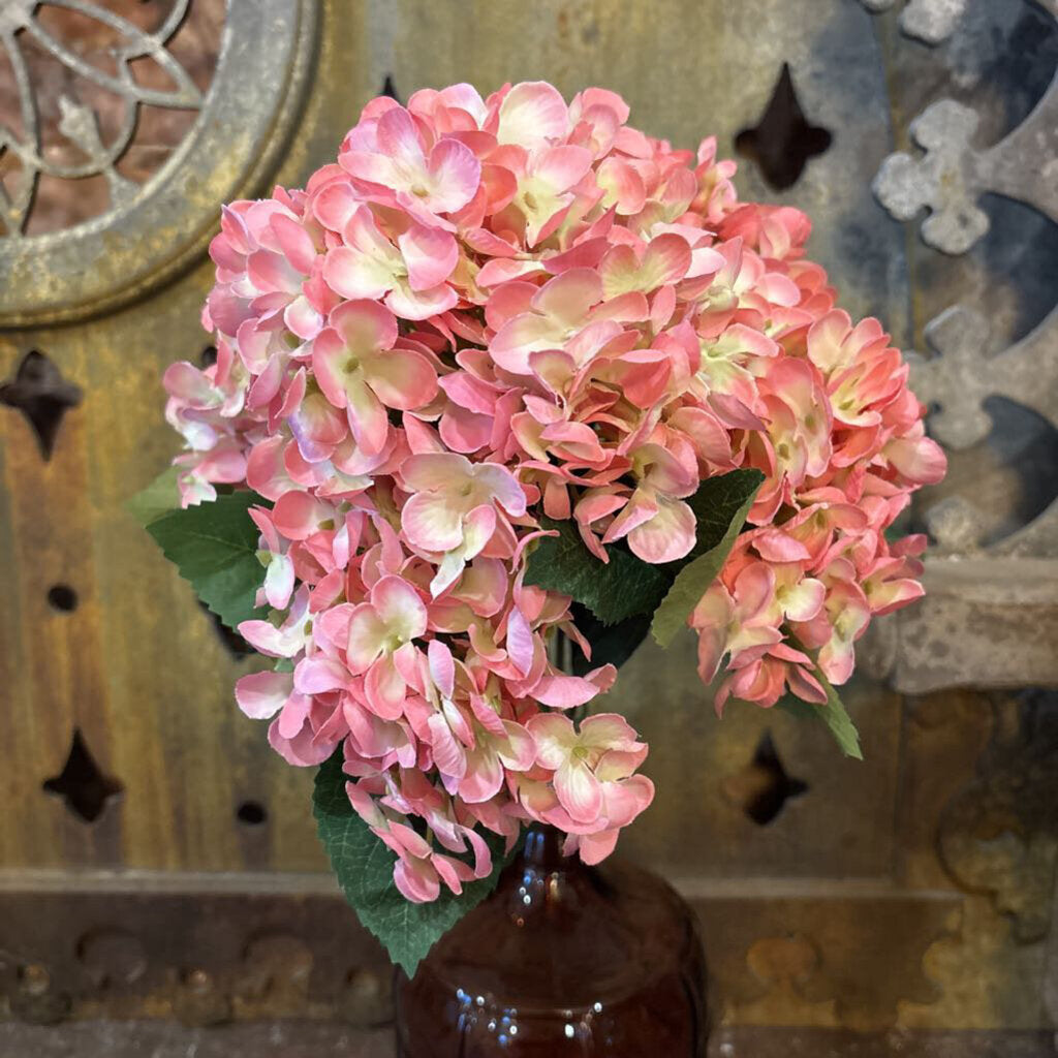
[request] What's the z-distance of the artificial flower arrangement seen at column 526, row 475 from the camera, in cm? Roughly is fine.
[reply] It's about 67 cm away.
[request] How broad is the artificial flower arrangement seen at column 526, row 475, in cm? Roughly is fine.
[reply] It measures about 38 cm.
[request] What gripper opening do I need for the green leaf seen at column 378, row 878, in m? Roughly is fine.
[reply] I'd put it at 0.09 m.
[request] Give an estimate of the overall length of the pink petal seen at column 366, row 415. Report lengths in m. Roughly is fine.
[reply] around 0.04 m
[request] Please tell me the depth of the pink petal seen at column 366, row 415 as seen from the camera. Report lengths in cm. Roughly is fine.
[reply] That's 67 cm.
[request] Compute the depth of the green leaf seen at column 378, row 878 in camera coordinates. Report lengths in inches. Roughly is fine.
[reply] That's 29 in.
